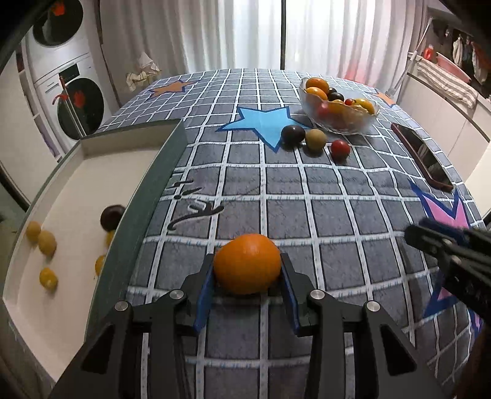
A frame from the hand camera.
Question: Which of these is longer in real life, the red tomato at 340,149 or the large orange at 246,265?
Answer: the large orange

Question: Is the red tomato at 340,149 found to the left or right of the large orange at 246,265 in this wrist-cam image?
Answer: right

Question: For the red tomato at 340,149 to reach the large orange at 246,265, which vertical direction in the image does it need to move?
Answer: down

Question: In terms of distance from the camera, is the large orange at 246,265 closer or farther than the red tomato at 340,149?
Answer: closer

